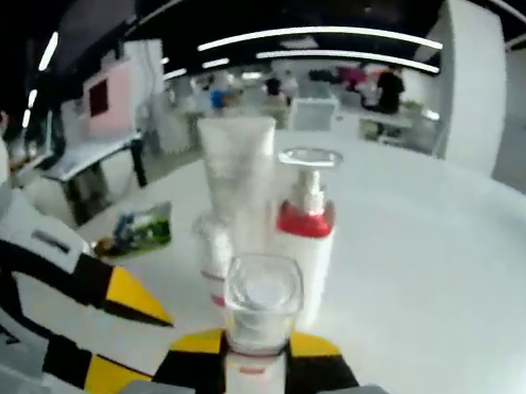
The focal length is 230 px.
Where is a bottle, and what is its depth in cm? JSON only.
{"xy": [306, 219], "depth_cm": 13.8}
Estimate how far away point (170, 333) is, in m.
0.205
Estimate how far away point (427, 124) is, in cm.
146.3
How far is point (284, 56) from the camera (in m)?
3.221
